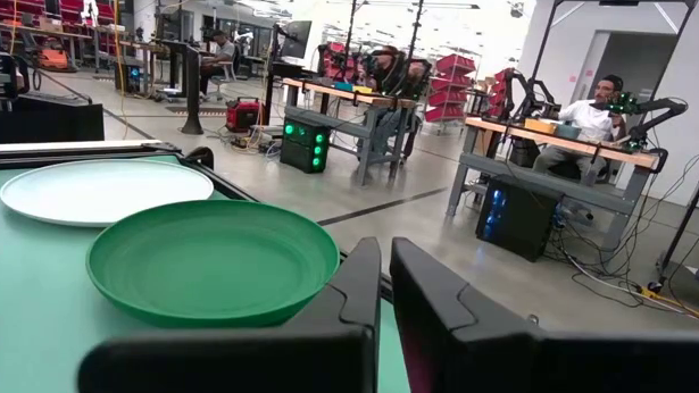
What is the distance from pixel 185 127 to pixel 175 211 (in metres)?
3.794

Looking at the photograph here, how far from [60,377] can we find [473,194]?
3395 mm

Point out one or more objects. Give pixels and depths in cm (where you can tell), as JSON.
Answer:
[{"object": "person", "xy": [587, 110], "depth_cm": 277.8}, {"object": "thin slit", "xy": [385, 298]}]

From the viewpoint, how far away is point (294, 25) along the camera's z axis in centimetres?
348.3

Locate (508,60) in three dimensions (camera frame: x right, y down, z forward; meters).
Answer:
(2.044, -1.744, 4.749)

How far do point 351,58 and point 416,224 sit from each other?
1.937 m

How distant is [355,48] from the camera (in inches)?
152.34

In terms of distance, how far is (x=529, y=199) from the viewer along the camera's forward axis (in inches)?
99.26

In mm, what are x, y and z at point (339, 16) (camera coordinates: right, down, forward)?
(-115, -2001, 4099)

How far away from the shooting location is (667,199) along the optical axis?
3864 mm

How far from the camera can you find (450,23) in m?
4.808

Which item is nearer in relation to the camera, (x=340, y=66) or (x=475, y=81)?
(x=340, y=66)

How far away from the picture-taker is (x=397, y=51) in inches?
132.80

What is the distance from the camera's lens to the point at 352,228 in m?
2.507

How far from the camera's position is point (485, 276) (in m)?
2.212

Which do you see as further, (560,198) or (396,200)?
(396,200)

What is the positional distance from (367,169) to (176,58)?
2.991 m

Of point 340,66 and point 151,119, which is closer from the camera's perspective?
point 340,66
